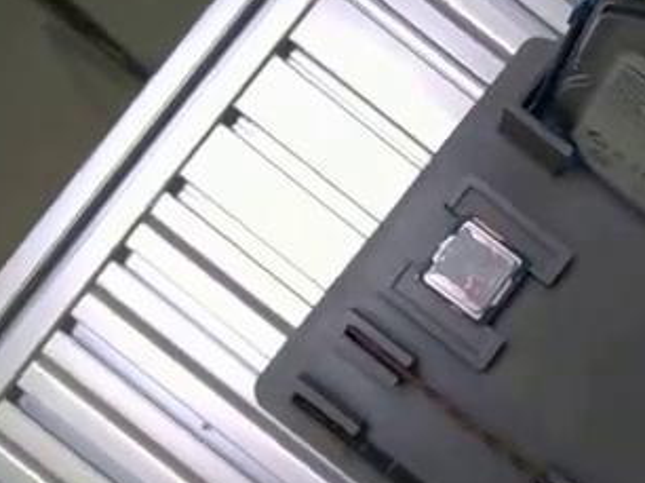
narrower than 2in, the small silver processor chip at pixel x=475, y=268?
Yes.
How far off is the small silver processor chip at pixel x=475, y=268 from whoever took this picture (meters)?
Around 0.356m.
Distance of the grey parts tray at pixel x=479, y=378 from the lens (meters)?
Around 0.368m.
